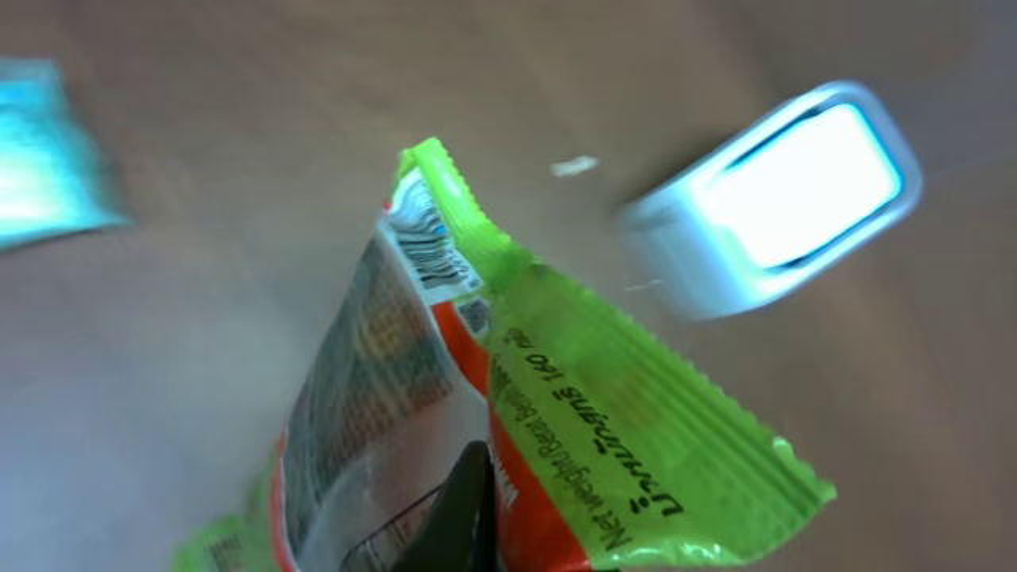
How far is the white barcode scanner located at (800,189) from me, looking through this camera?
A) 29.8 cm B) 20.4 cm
A
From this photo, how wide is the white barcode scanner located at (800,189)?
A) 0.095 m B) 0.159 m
A
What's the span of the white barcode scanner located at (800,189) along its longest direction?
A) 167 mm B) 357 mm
A
